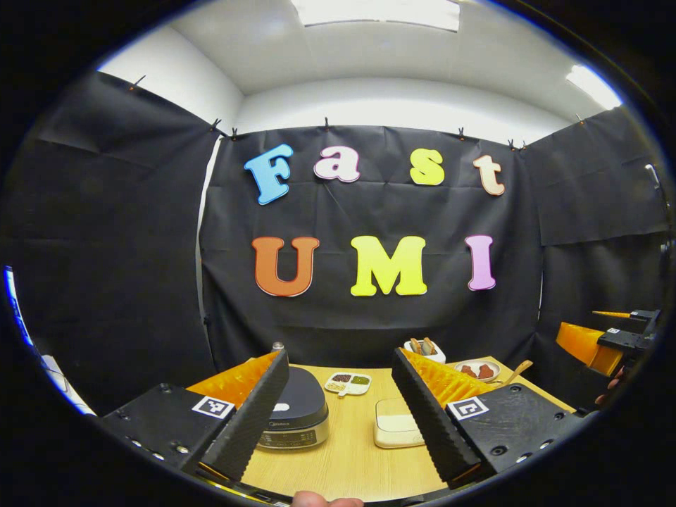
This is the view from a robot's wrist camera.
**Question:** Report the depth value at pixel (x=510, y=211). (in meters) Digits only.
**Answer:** 0.857

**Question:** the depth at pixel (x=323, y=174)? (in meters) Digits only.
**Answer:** 1.017

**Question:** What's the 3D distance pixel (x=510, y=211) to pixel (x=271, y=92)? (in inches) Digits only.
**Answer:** 70.0

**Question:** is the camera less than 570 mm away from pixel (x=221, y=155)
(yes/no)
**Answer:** No.

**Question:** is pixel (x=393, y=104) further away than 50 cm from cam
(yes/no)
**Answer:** Yes.

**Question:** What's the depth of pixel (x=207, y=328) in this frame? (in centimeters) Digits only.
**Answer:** 93.4

